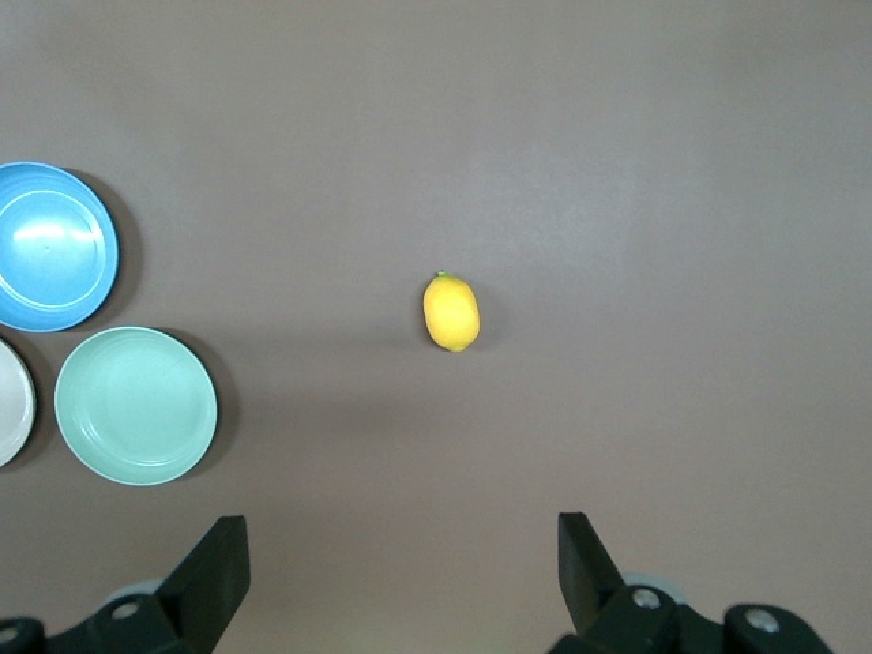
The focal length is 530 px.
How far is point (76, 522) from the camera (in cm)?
68.9
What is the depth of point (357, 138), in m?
0.61
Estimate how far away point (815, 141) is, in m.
0.60
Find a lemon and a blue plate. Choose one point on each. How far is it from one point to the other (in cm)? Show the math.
Lemon: pixel (450, 299), depth ≈ 58.1 cm
Blue plate: pixel (59, 244), depth ≈ 63.1 cm
Gap in the image plane ≈ 47.6 cm
Depth gap = 63.1 − 58.1 = 5.0 cm
Straight-line distance = √(gap in the image plane² + depth gap²) = √(47.6² + 5.0²) = 47.9 cm
